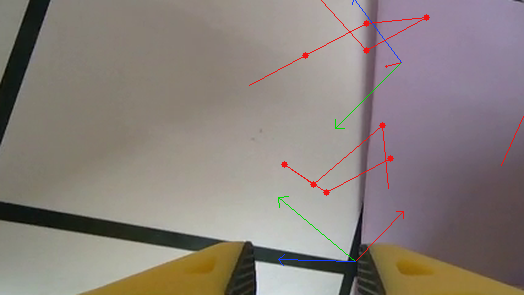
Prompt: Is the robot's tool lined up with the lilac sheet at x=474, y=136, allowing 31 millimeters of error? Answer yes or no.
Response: No

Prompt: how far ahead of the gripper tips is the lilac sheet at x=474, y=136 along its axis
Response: About 71 millimeters

